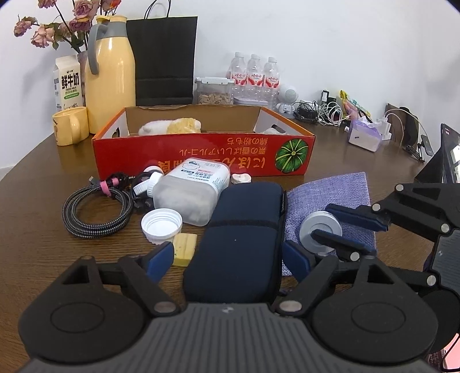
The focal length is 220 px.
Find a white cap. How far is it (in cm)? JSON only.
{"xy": [160, 224], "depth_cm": 20.0}
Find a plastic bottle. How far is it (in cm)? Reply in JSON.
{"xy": [254, 84], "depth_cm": 68.3}
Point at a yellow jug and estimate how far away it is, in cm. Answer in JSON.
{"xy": [111, 65], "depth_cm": 38.2}
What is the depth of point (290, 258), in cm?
12.6
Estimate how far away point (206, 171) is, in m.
0.238
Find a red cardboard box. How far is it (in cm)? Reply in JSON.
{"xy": [230, 139], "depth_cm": 27.8}
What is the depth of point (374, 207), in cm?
14.1
